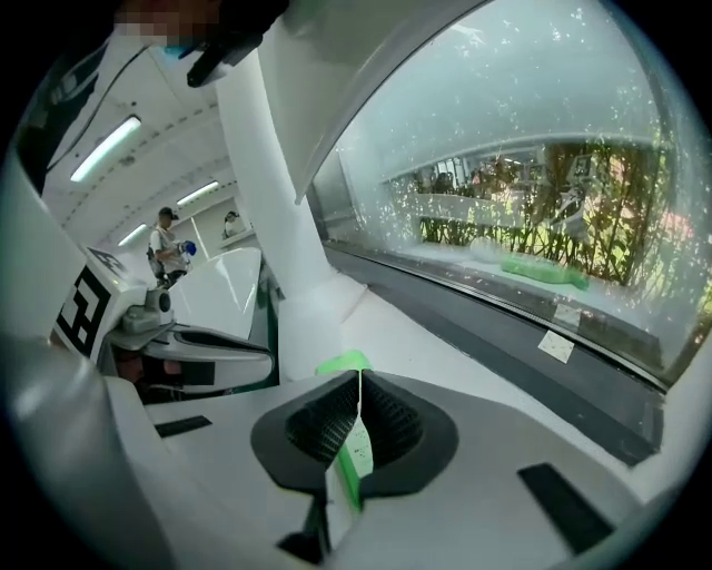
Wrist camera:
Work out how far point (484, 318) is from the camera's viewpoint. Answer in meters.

0.215 m

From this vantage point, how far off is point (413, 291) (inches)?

13.6 in

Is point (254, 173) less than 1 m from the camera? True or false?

true

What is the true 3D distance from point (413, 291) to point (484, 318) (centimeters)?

15.4 cm

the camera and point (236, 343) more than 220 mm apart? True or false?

false

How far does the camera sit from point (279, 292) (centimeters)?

70.1 cm

